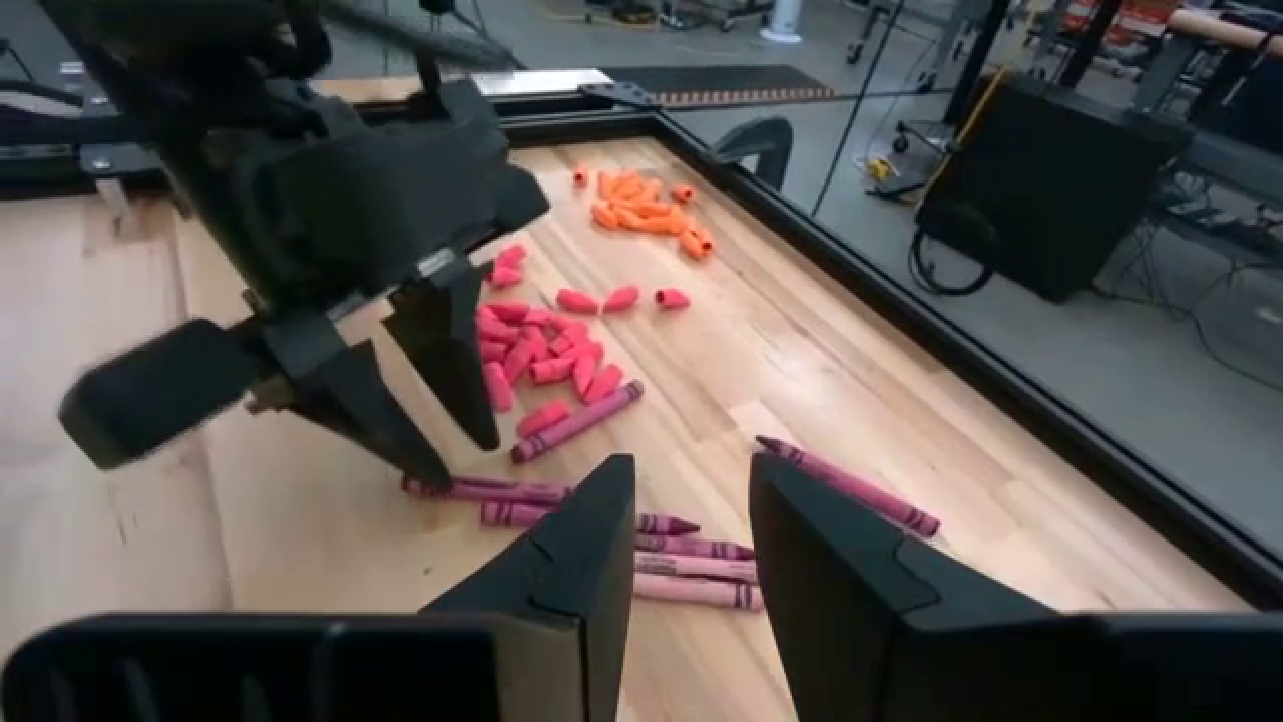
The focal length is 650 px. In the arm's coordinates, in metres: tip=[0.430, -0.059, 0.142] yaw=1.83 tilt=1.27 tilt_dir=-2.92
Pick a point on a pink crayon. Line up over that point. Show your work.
Pink crayon: pixel (736, 594)
Where the gripper would land: below the picture
Offset right in the picture ~ 0.045 m
Offset up in the picture ~ 0.071 m
Picture right, in the arm's axes = (cos(yaw), sin(yaw)) = (cos(1.83), sin(1.83)) = (-0.256, 0.967)
Picture up, in the arm's axes = (-sin(yaw), cos(yaw)) = (-0.967, -0.256)
Move = offset right * picture right + offset up * picture up = 0.045 * (-0.256, 0.967) + 0.071 * (-0.967, -0.256) = (-0.080, 0.025) m
Target = tip + move = (0.430, -0.059) + (-0.080, 0.025) = (0.350, -0.034) m
Length of the move = sqrt((-0.080)**2 + 0.025**2) = 0.084 m
Lined up before moving (within 0.02 m)? 0.084 >= 0.02, so no
